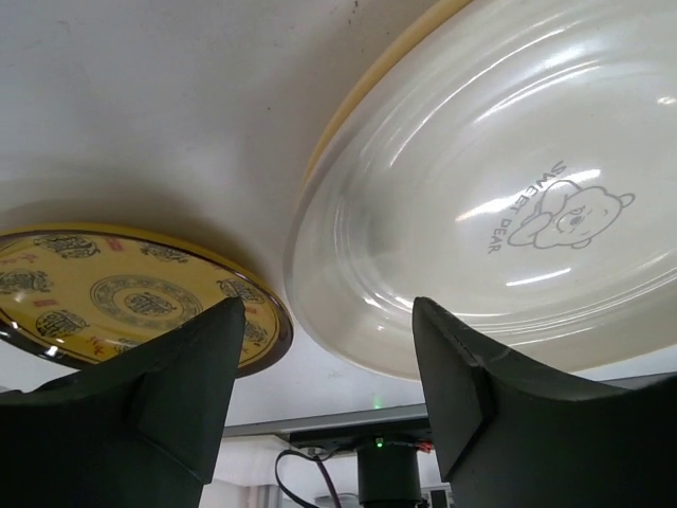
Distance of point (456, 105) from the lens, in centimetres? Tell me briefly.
The range from the camera to point (456, 105) is 10.8 centimetres.
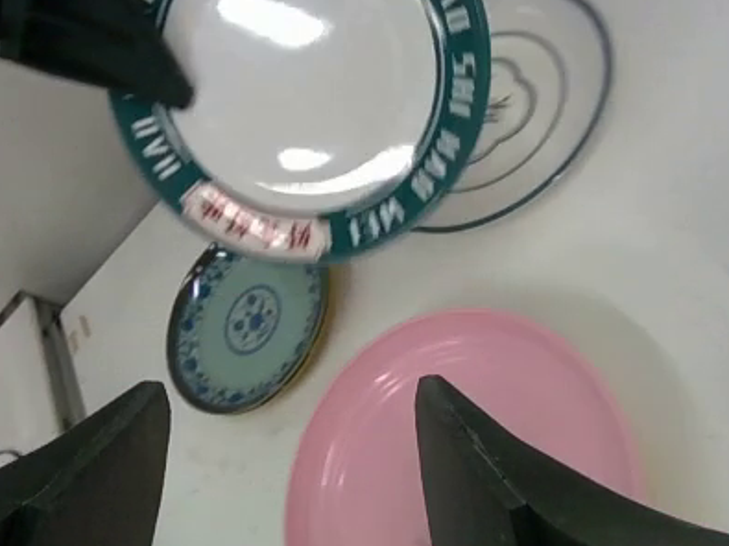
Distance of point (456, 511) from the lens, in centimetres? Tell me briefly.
The range from the camera to point (456, 511) is 10.5 centimetres.
